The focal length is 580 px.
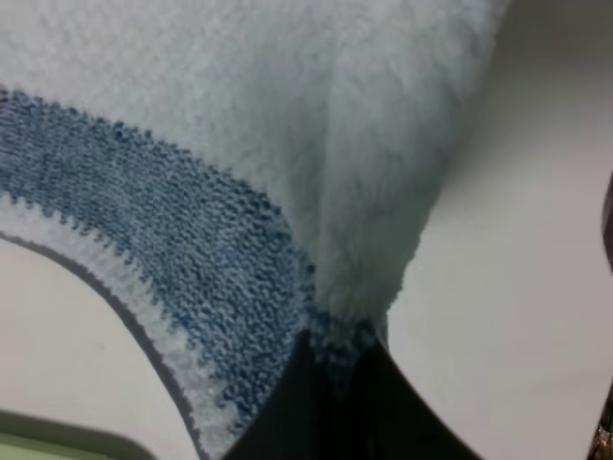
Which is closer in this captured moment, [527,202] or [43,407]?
[527,202]

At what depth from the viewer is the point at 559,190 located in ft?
0.712

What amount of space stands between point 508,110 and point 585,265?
6.9cm

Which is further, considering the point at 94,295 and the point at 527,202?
the point at 94,295

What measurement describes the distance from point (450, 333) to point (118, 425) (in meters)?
0.164

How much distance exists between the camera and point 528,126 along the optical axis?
20.9cm

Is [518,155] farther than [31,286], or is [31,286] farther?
[31,286]

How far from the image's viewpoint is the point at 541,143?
21.1cm

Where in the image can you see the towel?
(239, 144)

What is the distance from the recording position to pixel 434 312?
0.243m

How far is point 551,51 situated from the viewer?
0.648 ft

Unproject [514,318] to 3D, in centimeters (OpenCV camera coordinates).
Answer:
(8.5, 3.7, 23.8)

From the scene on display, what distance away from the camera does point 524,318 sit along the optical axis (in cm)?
23.7

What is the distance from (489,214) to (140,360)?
16.8 centimetres

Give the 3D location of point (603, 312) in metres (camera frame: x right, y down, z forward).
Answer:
(0.118, 0.033, 0.231)

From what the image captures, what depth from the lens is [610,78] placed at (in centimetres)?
19.9

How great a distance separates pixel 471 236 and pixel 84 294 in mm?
171

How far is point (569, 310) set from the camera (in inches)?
9.17
